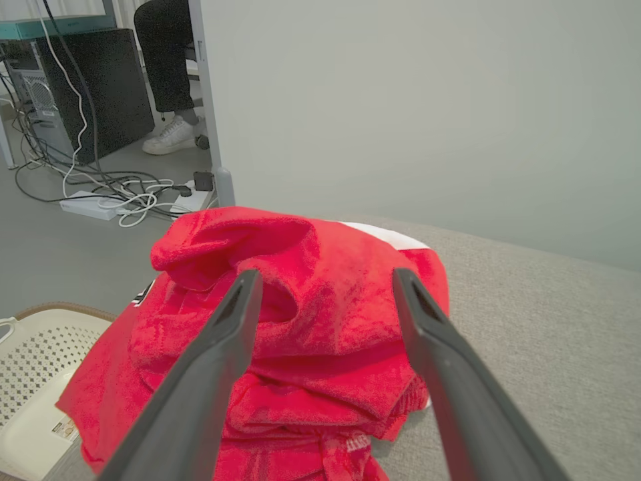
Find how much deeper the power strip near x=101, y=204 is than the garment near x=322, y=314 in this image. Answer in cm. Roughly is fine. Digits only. 101
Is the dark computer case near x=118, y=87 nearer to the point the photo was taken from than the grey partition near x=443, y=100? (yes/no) No
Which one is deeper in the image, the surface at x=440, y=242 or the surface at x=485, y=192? surface at x=485, y=192
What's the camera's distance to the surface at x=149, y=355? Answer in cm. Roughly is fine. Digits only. 16
